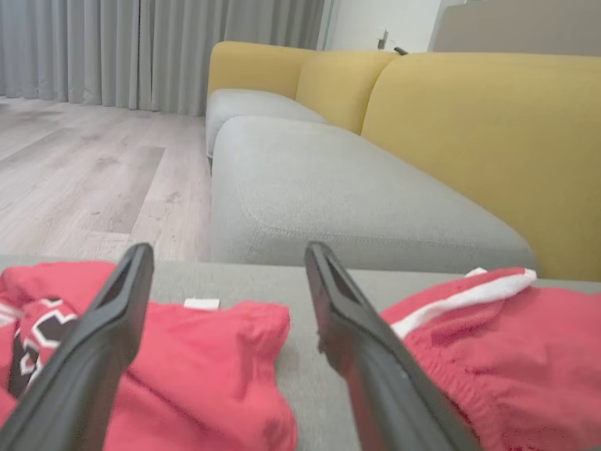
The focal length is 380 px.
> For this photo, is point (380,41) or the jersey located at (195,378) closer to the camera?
It looks like the jersey located at (195,378) is nearer.
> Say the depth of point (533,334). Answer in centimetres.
About 32.8 centimetres.
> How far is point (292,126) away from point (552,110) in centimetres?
I get 77.1 centimetres.
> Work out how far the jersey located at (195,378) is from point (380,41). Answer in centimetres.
240.6 centimetres or so.
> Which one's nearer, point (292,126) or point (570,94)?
Point (570,94) is the nearer one.
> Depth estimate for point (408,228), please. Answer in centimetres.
Approximately 70.1 centimetres.
